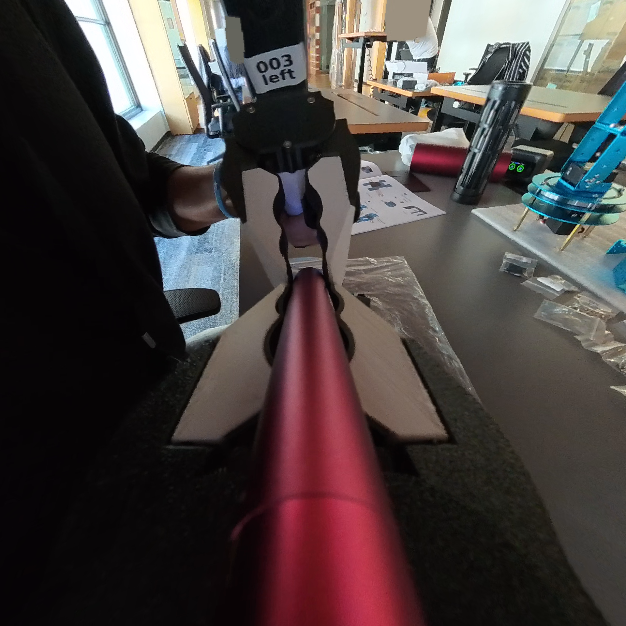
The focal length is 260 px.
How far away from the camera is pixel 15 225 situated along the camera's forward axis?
15.2cm

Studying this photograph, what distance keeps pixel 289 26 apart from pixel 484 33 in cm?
667.0

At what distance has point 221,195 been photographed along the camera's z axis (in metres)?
0.29

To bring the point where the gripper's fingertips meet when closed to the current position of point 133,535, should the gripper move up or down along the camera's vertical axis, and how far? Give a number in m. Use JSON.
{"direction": "down", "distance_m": 0.053}

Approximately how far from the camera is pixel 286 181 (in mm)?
201

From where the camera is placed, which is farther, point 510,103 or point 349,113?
point 349,113

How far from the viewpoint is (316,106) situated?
0.19 m

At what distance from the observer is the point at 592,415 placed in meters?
0.22

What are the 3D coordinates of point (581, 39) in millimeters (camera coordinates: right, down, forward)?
(3400, -3462, 3326)

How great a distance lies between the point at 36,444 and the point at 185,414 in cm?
15.7

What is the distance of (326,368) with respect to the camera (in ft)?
0.22

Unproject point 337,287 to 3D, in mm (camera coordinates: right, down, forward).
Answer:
(12, -12, 127)

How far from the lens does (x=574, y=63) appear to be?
344.1 centimetres

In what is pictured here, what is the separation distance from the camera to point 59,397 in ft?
0.52

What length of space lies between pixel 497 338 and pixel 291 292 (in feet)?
0.87

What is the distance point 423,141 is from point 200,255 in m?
1.51

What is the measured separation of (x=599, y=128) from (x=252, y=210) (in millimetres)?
490

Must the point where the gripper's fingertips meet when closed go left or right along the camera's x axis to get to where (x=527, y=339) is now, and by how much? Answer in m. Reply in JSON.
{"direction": "right", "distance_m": 0.229}

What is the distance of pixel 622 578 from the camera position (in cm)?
15.4

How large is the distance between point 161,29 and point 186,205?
4818 millimetres

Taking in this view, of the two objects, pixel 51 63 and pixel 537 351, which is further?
pixel 537 351

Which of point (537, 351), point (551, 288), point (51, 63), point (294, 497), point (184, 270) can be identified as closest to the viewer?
point (294, 497)

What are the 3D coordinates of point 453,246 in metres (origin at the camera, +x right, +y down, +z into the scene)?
(0.220, -0.104, 0.411)

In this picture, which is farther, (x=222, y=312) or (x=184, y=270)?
(x=184, y=270)

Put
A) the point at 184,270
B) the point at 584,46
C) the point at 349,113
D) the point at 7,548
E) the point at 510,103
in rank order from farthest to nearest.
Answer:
the point at 584,46
the point at 184,270
the point at 349,113
the point at 510,103
the point at 7,548

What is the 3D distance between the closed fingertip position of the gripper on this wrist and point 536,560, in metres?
0.13

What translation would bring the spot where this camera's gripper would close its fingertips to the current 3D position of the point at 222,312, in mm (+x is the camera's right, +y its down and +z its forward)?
(-470, 13, 1221)
